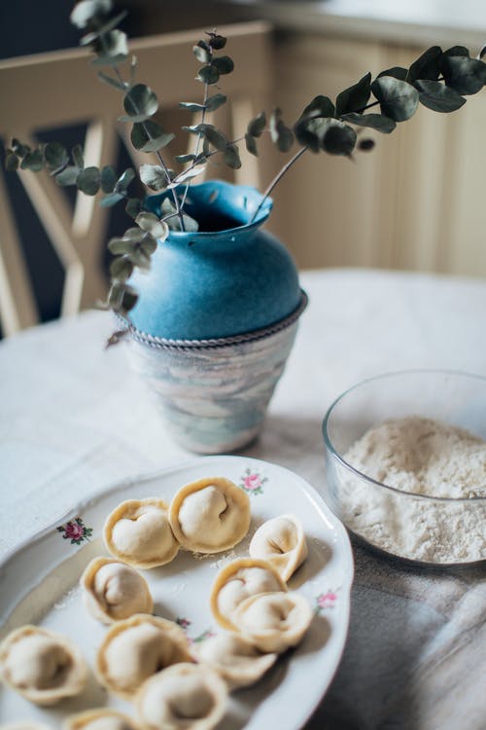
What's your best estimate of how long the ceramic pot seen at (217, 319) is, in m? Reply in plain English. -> 0.181 m end to end.
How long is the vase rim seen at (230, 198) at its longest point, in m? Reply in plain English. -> Maybe 0.086 m.
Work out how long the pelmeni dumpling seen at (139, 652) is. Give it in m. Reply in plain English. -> About 0.051 m, I think.
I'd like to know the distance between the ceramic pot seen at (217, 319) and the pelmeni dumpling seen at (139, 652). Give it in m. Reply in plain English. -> That's roughly 0.232 m.
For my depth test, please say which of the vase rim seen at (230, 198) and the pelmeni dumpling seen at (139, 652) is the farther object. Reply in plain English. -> The vase rim is the more distant one.
